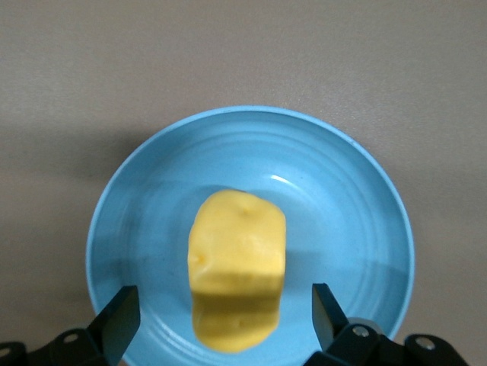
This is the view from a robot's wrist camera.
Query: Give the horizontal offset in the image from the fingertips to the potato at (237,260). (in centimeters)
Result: 0.7 centimetres right, approximately.
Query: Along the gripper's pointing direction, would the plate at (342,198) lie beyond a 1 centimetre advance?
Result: yes
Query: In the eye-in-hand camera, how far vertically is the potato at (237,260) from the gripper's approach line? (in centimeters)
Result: Roughly 2.5 centimetres up.
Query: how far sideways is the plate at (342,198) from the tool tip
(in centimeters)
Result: Estimate: 7.1 centimetres right.
